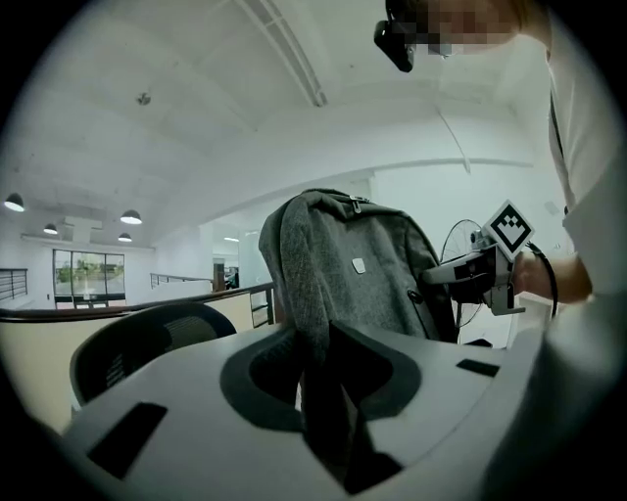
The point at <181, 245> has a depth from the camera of 130.4 in.
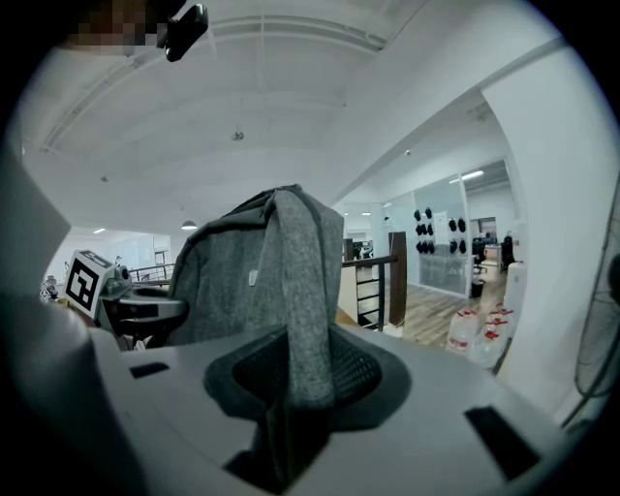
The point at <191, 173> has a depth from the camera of 122.7 in.
